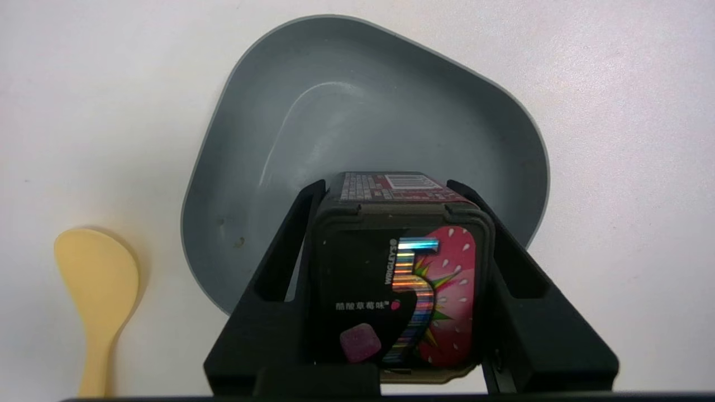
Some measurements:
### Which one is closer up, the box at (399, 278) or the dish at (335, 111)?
box

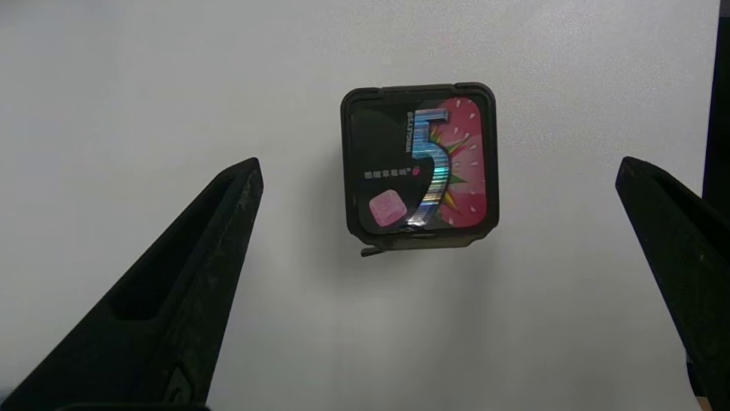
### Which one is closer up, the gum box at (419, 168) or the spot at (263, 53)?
gum box at (419, 168)

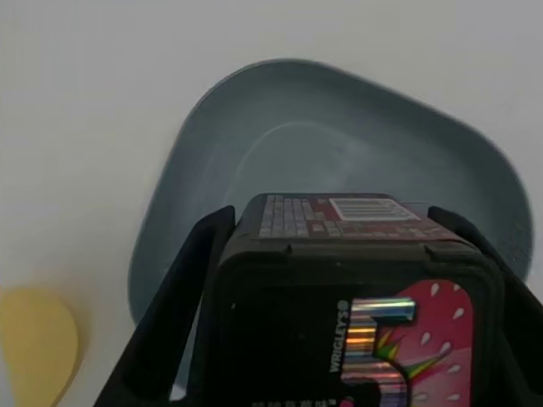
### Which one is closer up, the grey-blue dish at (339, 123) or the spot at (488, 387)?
spot at (488, 387)

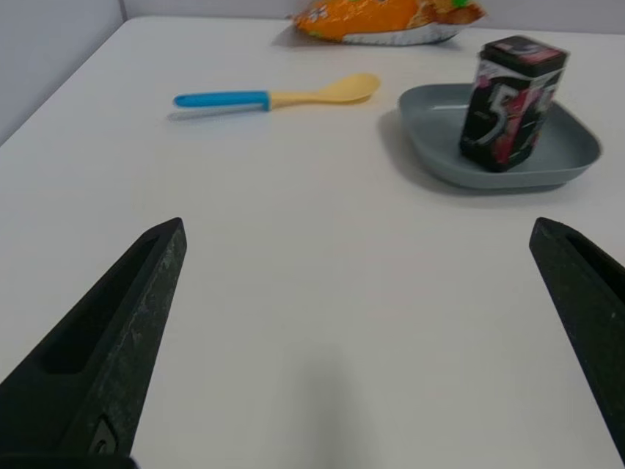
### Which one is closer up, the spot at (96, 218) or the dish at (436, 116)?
spot at (96, 218)

